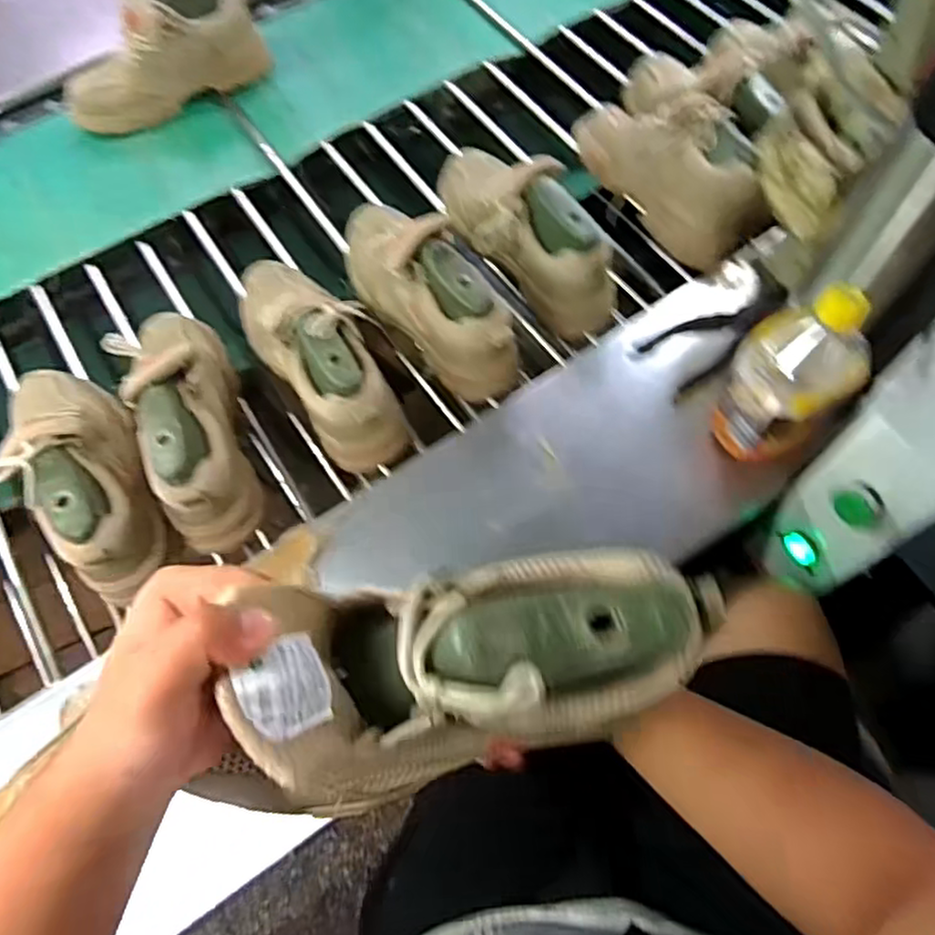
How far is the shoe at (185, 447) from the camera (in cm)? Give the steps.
Edges: (153, 314), (233, 552)
Actual size across the view ≈ 25.9 cm
Size in pixels = sqrt((233 - 153)^2 + (552 - 314)^2) = 251 px
Focal length ≈ 680 px
Distance from the camera = focal length * actual size / size in pixels = 680 * 25.9 / 251 = 70.2 cm
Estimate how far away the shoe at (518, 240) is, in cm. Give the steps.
Edges: (466, 148), (611, 321)
Actual size across the view ≈ 26.2 cm
Size in pixels = sqrt((611 - 466)^2 + (321 - 148)^2) = 226 px
Distance from the camera = focal length * actual size / size in pixels = 680 * 26.2 / 226 = 78.8 cm
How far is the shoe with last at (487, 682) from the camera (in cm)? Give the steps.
Edges: (215, 696), (706, 641)
Actual size across the view ≈ 21.9 cm
Size in pixels = sqrt((706 - 215)^2 + (696 - 641)^2) = 494 px
Distance from the camera = focal length * actual size / size in pixels = 680 * 21.9 / 494 = 30.1 cm
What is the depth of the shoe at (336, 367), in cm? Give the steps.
Edges: (257, 261), (399, 460)
Actual size across the view ≈ 25.8 cm
Size in pixels = sqrt((399 - 257)^2 + (460 - 261)^2) = 244 px
Distance from the camera = focal length * actual size / size in pixels = 680 * 25.8 / 244 = 71.9 cm
